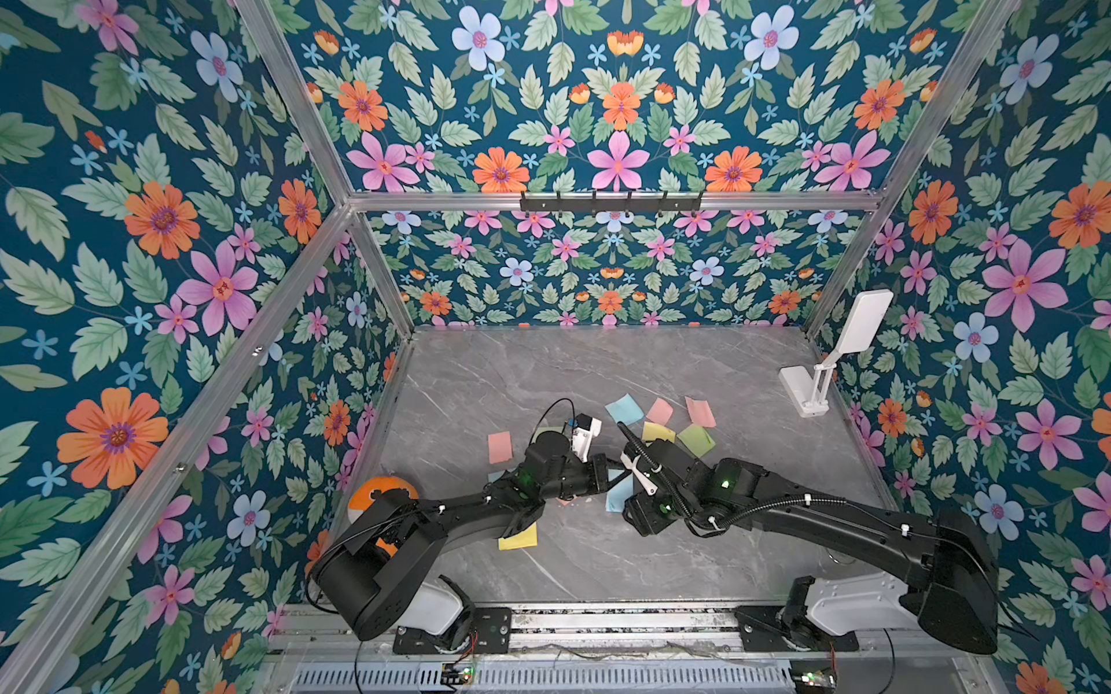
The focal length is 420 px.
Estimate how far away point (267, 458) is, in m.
0.75
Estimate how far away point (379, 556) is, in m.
0.47
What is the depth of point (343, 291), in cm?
97.6
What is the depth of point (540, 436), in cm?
69.3
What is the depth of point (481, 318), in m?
1.24
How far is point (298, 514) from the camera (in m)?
0.83
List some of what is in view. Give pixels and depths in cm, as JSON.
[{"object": "torn pink memo page", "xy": [659, 412], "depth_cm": 104.8}, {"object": "black hook rail", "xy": [559, 205], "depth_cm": 93.5}, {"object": "white phone stand", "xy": [807, 390], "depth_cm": 102.0}]
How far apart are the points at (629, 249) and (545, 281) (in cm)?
24.0
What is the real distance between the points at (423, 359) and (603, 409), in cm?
52.4
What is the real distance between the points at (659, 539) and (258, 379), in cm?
79.3
